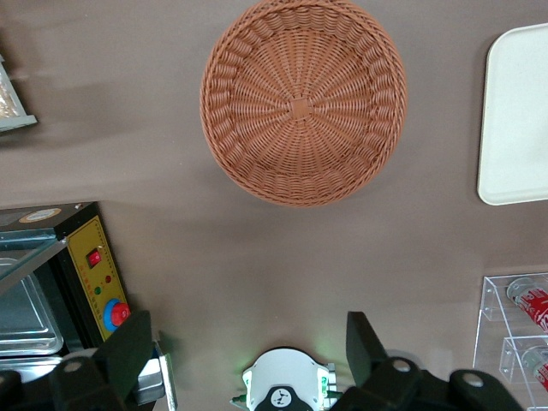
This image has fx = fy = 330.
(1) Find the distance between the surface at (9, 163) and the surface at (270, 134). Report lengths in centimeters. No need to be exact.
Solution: 47 cm
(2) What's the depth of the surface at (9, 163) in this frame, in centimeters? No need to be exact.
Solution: 58 cm or so.
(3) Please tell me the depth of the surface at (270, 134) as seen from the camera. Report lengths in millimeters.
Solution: Roughly 528 mm.
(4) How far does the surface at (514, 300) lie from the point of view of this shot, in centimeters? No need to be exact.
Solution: It's roughly 60 cm from the lens.
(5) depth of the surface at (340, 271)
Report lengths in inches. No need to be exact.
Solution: It's roughly 25 in from the lens.
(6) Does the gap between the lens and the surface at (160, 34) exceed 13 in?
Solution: Yes
